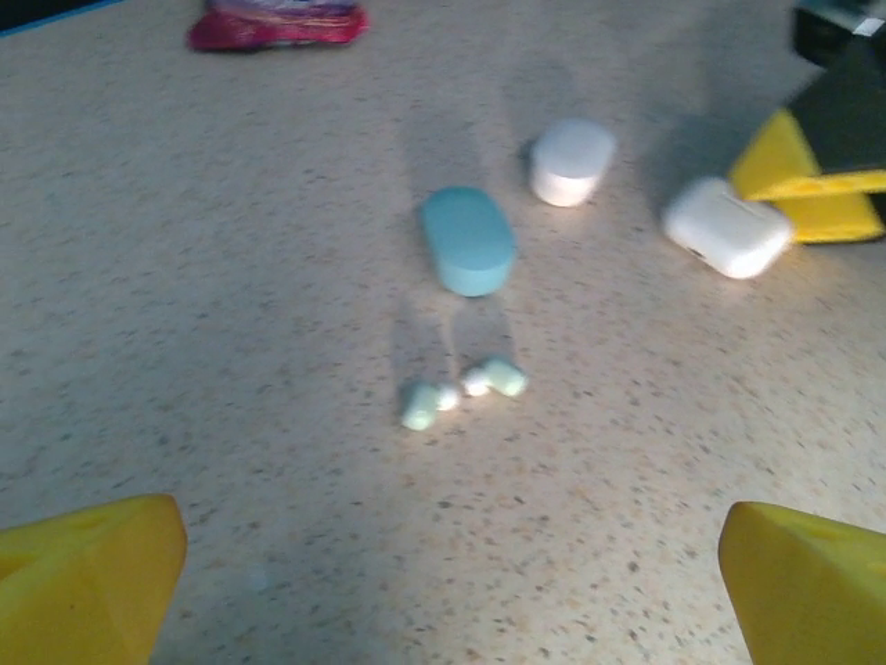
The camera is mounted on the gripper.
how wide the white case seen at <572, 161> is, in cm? Looks like 4.3 cm.
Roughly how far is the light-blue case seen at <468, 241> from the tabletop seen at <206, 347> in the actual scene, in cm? Looks like 13.0 cm.
